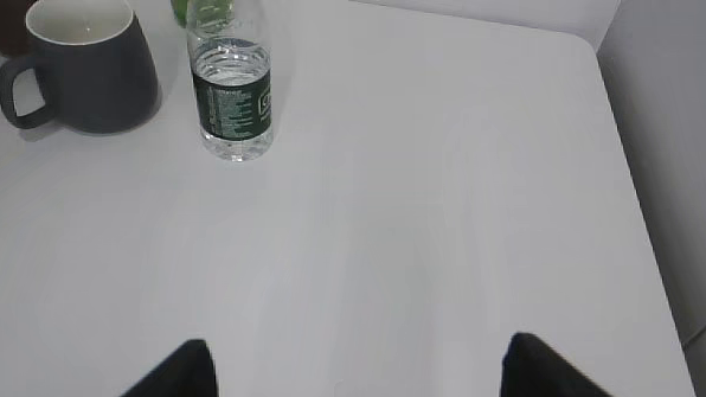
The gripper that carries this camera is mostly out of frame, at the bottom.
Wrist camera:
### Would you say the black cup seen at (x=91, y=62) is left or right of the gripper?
Pretty sure it's left.

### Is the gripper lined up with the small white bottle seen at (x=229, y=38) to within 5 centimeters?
No.

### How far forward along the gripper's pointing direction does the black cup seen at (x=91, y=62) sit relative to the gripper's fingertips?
Approx. 34.4 centimeters.

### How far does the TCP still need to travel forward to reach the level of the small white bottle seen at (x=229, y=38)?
The small white bottle seen at (x=229, y=38): 32.9 centimeters.

